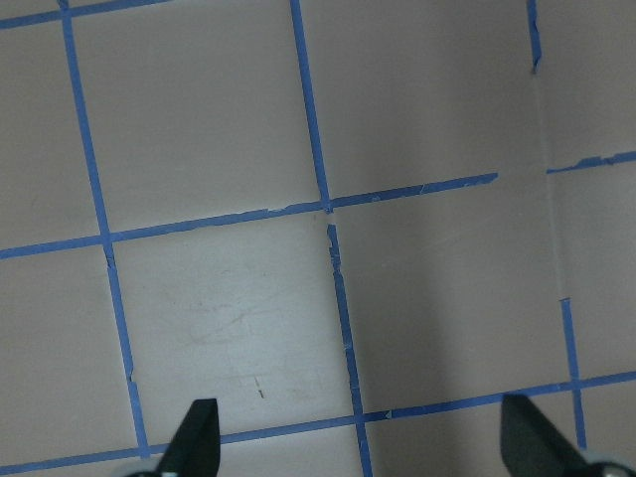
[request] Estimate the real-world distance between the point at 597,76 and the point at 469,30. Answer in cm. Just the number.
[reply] 14.6
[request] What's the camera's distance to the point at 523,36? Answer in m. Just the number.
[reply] 0.486
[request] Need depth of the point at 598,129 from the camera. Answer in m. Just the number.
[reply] 0.493
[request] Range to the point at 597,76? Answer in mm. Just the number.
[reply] 489
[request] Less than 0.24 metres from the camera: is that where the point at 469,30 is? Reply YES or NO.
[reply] NO
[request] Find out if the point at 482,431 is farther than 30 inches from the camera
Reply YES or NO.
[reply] NO
